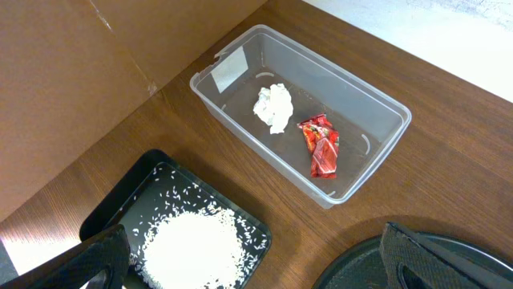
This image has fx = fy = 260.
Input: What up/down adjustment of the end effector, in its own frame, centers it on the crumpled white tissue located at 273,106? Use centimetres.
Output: Down by 7.6 centimetres
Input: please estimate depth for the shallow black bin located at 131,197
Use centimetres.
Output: 45.9 centimetres
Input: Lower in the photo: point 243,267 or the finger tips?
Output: Point 243,267
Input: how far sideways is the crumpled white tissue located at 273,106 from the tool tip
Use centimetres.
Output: Right by 2.9 centimetres
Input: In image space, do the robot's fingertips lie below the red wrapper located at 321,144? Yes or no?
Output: Yes
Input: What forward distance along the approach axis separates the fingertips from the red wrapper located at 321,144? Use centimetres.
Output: 32.0 centimetres
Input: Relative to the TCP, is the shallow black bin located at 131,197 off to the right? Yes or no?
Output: No
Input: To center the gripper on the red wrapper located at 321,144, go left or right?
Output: Right
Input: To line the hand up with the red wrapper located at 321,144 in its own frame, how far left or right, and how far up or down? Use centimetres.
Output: Right by 10.6 centimetres / down by 11.8 centimetres
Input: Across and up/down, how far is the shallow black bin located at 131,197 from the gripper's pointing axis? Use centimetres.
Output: Left by 22.3 centimetres / down by 21.2 centimetres
